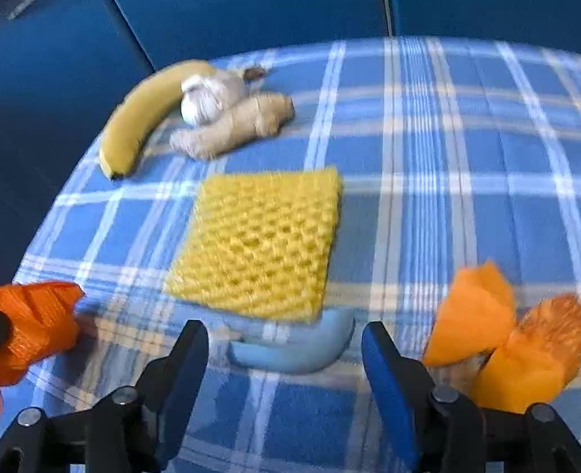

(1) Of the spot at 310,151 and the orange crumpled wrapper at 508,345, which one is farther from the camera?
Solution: That would be the spot at 310,151.
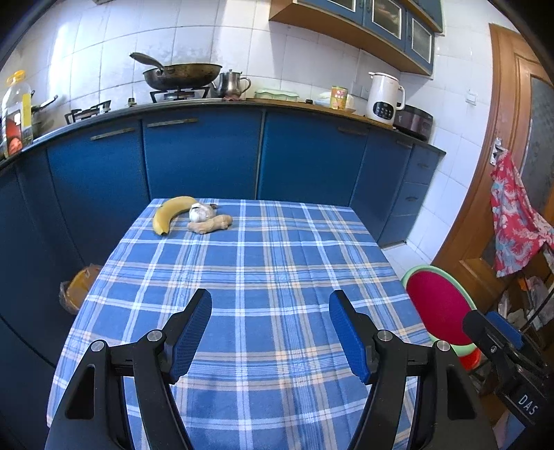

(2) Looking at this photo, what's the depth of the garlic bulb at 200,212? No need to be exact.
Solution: Estimated at 42cm.
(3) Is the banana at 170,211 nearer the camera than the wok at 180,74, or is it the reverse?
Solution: The banana.
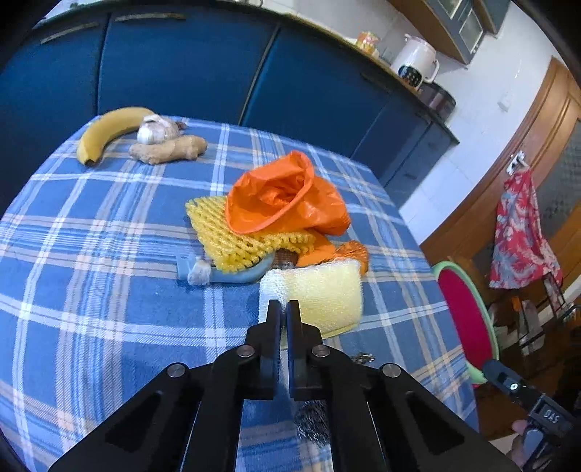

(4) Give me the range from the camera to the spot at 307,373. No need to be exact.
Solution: Maybe 7cm.
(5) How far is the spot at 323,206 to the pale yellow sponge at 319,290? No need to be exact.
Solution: Looks like 6cm.
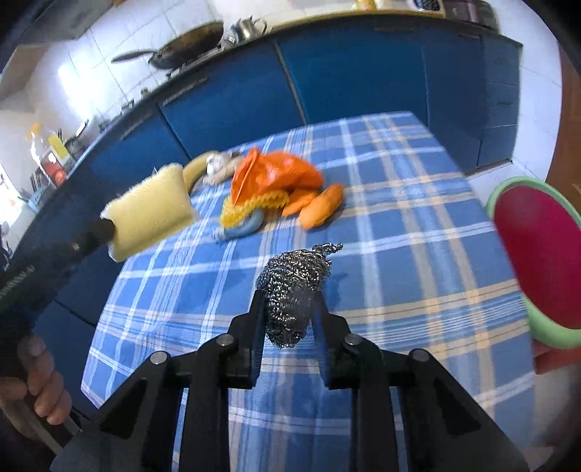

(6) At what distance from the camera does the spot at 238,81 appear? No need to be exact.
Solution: The camera is 49cm from the spot at 238,81.
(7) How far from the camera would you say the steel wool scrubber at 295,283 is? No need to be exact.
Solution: I'd estimate 12cm.
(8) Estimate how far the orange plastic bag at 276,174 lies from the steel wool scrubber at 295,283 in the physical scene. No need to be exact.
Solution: Straight line: 14cm.
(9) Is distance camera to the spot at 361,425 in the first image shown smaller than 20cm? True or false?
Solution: True.
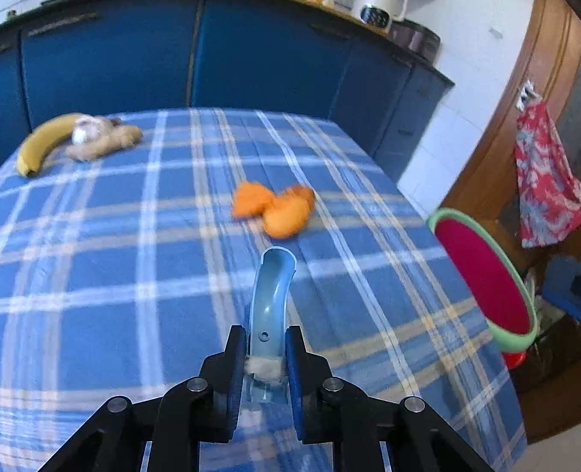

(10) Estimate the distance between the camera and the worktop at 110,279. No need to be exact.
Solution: 14cm, roughly.
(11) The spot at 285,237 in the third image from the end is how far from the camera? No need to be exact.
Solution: The camera is 15cm from the spot at 285,237 in the third image from the end.
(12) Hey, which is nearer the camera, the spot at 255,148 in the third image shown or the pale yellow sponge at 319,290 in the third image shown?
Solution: That's the pale yellow sponge at 319,290 in the third image shown.
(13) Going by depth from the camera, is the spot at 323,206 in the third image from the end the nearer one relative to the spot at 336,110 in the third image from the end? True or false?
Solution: True.
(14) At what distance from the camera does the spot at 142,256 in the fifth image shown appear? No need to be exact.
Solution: It's about 16cm away.
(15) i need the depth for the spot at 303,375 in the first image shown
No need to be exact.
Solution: Close to 14cm.
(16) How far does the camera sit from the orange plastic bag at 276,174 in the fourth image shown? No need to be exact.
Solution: It's about 23cm away.
